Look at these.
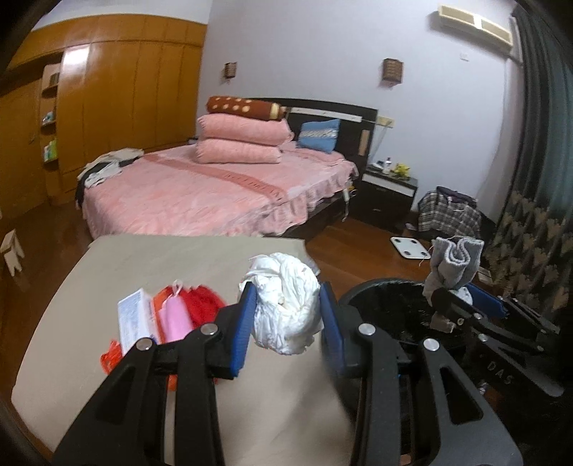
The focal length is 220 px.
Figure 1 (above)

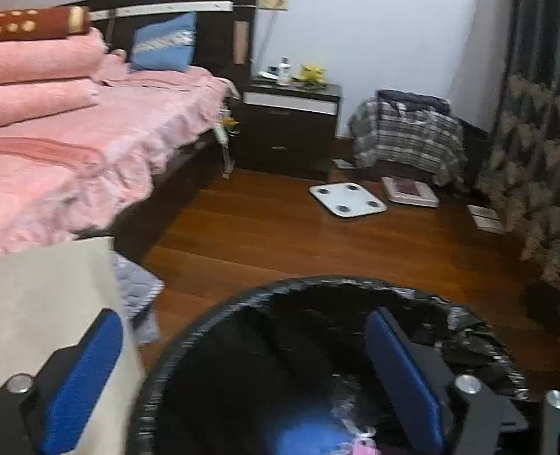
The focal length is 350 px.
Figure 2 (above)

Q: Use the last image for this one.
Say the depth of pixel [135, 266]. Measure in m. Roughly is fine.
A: 0.51 meters
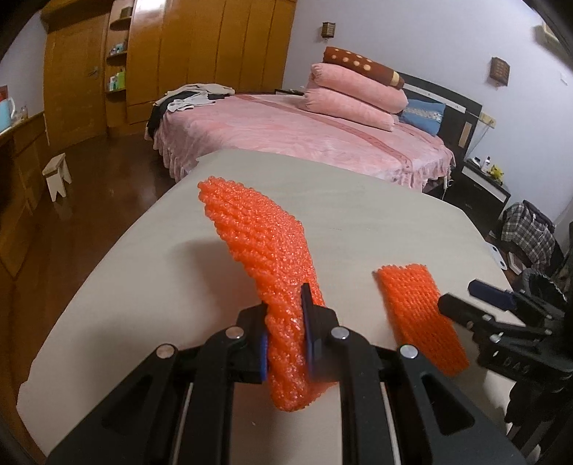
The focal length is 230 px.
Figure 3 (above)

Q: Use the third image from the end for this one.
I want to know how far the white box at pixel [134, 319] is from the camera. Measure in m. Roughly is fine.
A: 0.23 meters
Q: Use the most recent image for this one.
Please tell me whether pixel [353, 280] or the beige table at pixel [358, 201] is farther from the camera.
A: The beige table at pixel [358, 201]
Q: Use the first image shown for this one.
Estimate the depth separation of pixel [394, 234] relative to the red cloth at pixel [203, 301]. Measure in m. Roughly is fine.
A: 1.46 meters
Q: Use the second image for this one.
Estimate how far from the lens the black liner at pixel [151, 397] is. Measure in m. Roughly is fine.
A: 0.23 meters
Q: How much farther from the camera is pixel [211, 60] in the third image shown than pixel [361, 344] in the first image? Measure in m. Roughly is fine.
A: 2.09 meters
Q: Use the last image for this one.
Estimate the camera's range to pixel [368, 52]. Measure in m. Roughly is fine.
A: 1.84 meters
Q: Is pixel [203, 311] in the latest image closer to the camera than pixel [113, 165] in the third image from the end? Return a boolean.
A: True
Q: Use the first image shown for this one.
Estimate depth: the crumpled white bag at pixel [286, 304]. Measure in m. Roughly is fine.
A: 0.11 meters
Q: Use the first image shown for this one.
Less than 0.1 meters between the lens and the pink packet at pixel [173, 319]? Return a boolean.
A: False
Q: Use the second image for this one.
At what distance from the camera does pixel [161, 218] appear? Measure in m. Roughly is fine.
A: 1.25 meters
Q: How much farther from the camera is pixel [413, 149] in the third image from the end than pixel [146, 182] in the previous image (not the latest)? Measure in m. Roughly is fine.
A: 0.67 meters
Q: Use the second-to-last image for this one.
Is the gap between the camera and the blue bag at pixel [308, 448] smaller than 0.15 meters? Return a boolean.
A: False
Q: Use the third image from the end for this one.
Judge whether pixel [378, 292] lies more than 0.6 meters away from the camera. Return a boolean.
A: False
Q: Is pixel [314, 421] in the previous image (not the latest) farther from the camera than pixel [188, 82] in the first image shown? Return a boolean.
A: False
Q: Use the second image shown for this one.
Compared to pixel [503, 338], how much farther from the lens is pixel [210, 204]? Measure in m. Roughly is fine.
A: 0.56 meters
